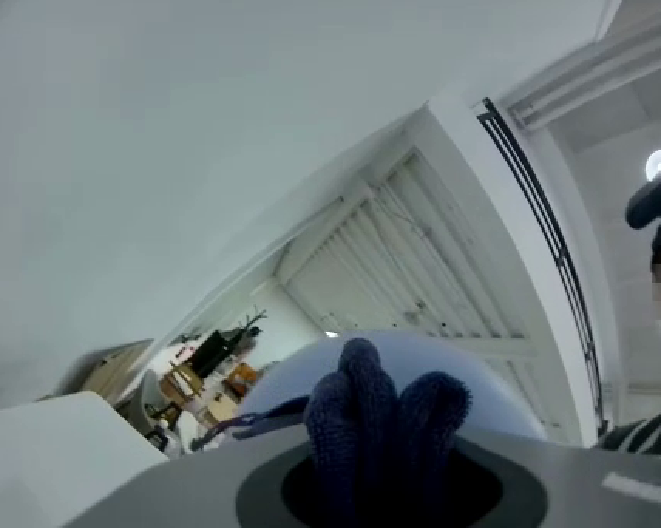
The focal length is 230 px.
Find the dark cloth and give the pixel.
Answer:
(377, 420)

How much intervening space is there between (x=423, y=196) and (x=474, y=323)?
1376 millimetres

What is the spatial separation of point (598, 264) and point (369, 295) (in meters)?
3.58

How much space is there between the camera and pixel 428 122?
1053 mm

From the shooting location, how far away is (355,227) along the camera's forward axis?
2.58 m

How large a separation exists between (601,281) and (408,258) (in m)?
3.28

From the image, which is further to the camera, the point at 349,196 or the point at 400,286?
the point at 400,286

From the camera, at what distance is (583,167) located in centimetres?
180.5

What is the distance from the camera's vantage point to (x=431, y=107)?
39.82 inches

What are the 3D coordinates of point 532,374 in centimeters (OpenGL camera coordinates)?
(208.0, -112.4, -168.2)

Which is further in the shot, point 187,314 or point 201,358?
point 201,358

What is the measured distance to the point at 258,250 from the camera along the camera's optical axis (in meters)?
1.70

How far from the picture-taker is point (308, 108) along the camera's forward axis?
575 millimetres

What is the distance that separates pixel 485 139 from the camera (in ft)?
3.73

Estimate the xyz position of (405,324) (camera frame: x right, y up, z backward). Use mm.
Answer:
(1060, -872, -3144)

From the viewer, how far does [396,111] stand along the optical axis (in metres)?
0.93

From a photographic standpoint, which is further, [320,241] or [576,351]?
[320,241]

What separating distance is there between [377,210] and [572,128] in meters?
2.64
